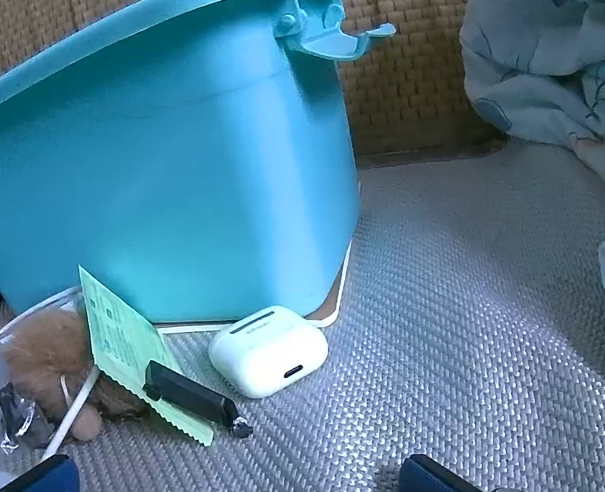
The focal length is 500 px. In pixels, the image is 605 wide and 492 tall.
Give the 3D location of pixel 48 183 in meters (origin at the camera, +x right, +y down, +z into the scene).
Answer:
(-0.119, -0.034, 0.216)

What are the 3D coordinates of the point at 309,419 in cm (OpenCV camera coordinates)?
(0.3, 6.1, 17.0)

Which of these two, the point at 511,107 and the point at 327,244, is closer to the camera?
the point at 327,244

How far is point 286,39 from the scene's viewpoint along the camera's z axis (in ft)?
0.62

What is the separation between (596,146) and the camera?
0.26m

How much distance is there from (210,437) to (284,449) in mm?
31

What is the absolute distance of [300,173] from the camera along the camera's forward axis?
209 mm

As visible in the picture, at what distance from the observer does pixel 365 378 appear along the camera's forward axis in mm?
185

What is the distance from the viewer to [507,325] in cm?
19.3

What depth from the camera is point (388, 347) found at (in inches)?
7.90

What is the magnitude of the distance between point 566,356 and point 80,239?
0.737 ft

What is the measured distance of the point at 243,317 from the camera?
234 millimetres

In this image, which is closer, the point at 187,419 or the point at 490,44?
the point at 187,419

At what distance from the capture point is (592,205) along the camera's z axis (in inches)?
9.22

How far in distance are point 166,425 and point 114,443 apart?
0.02 meters

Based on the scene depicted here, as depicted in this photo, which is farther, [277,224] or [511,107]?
[511,107]

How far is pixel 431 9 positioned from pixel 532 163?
20.9cm

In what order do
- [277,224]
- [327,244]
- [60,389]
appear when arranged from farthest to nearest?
1. [327,244]
2. [277,224]
3. [60,389]

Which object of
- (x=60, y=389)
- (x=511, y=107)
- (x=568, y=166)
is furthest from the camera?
(x=511, y=107)

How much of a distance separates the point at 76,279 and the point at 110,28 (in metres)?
0.14

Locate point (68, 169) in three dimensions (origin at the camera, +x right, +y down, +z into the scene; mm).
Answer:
(-105, -39, 208)

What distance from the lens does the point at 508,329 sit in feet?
0.62

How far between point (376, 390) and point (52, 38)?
56.6 cm
